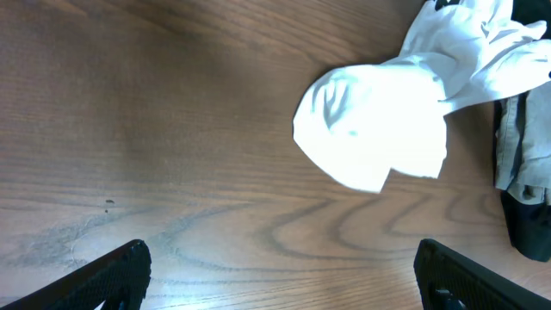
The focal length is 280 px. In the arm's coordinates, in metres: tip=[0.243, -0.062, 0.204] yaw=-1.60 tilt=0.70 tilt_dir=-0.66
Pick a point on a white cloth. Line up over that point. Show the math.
White cloth: pixel (471, 60)
Going straight down, the gripper lands at: (183, 204)
Offset right in the picture ≈ 0.332 m
Offset up in the picture ≈ 0.181 m
Picture right, in the arm's axes = (cos(yaw), sin(yaw)) = (cos(-1.60), sin(-1.60)) = (-0.029, -1.000)
Picture up, in the arm's axes = (-sin(yaw), cos(yaw)) = (1.000, -0.029)
Move = offset right × picture right + offset up × picture up = 0.332 × (-0.029, -1.000) + 0.181 × (1.000, -0.029) = (0.171, -0.337) m
Target = tip + move = (0.243, -0.062) + (0.171, -0.337) = (0.414, -0.399) m
Distance to move = √(0.171² + (-0.337)²) = 0.378 m
Lined up before moving (within 0.02 m)? 0.378 ≥ 0.02, so no
